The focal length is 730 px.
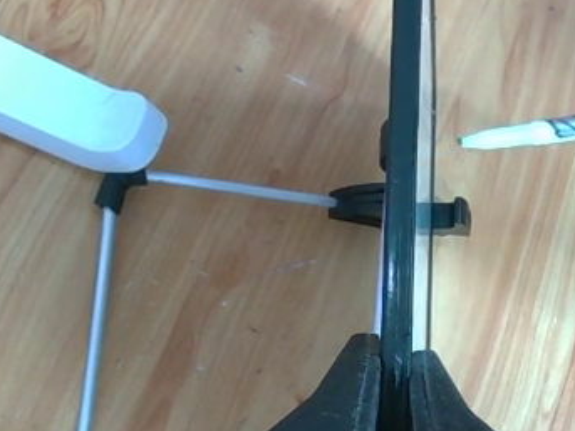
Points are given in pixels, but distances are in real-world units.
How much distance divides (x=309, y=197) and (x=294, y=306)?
0.052 metres

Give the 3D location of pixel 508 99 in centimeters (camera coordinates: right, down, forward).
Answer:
(12.6, -6.6, 40.2)

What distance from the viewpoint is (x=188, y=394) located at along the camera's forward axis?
309 millimetres

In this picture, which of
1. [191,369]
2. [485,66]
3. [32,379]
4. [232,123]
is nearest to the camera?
[32,379]

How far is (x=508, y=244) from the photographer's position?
1.252ft

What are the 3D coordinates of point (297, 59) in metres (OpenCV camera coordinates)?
(0.006, -0.075, 0.361)

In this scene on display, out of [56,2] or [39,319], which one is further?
[56,2]

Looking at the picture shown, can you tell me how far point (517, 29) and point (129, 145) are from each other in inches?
9.44

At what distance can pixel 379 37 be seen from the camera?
0.380 metres

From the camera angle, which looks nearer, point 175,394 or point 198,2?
point 175,394

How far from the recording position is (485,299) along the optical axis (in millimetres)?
369

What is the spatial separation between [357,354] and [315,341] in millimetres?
210

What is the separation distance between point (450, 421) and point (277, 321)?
0.238 m

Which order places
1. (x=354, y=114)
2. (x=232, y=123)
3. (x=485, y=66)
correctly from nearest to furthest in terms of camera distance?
1. (x=232, y=123)
2. (x=354, y=114)
3. (x=485, y=66)

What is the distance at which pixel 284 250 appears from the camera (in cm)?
33.7

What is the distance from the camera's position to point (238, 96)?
346 millimetres

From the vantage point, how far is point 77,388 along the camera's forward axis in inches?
11.62

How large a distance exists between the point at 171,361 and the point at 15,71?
0.128 meters

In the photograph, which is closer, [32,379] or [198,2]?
[32,379]

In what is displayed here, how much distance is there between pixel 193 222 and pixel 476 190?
0.504 feet

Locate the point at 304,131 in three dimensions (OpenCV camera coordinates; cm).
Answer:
(0.9, -4.0, 35.3)

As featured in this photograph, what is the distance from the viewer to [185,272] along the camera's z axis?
0.320 meters

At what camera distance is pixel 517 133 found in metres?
0.296
